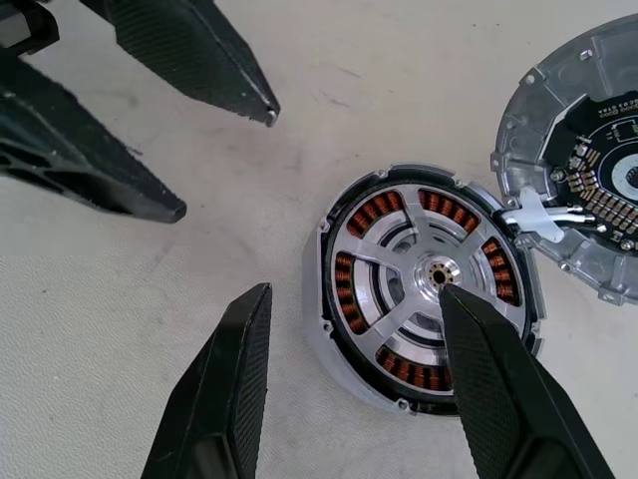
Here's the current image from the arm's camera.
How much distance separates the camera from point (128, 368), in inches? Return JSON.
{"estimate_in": 5.2}
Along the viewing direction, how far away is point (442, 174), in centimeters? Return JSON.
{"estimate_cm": 15.5}
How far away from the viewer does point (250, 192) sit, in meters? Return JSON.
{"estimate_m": 0.164}
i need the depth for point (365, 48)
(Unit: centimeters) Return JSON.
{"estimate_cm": 21.6}
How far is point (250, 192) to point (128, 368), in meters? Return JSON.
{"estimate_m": 0.080}
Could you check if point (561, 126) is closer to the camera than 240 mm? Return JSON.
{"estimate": true}
